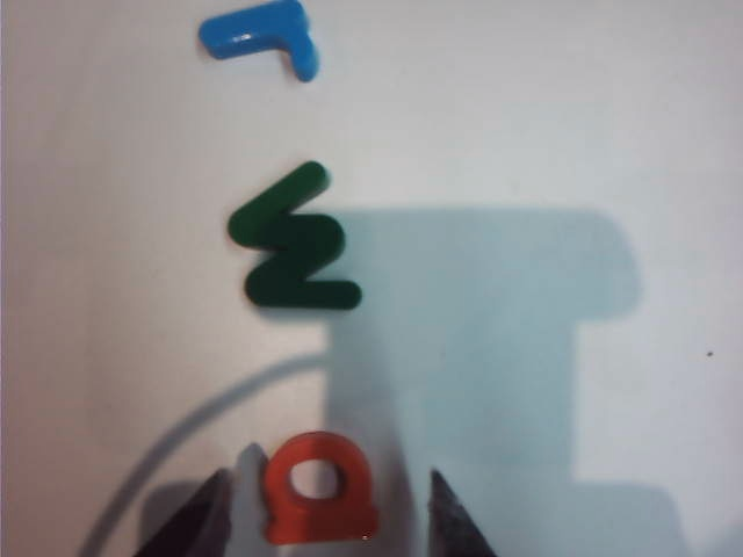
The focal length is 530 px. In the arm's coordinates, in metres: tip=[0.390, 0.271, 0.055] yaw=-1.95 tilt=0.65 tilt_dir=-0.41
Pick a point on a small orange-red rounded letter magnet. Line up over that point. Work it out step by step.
Small orange-red rounded letter magnet: pixel (303, 519)
Spot straight below the gripper: (334, 462)
Error right in the picture ≈ -0.006 m
Error up in the picture ≈ -0.011 m
Picture right, in the arm's axes = (cos(yaw), sin(yaw)) = (cos(-1.95), sin(-1.95)) = (-0.370, -0.929)
Picture up, in the arm's axes = (-sin(yaw), cos(yaw)) = (0.929, -0.370)
Move = error right × picture right + error up × picture up = -0.006 × (-0.370, -0.929) + (-0.011) × (0.929, -0.370) = (-0.008, 0.010) m
New position = tip + move = (0.390, 0.271) + (-0.008, 0.010) = (0.382, 0.281) m
Length of the move = √((-0.008)² + 0.010²) = 0.013 m
Lined up before the move (within 0.02 m)? 0.013 < 0.02, so yes
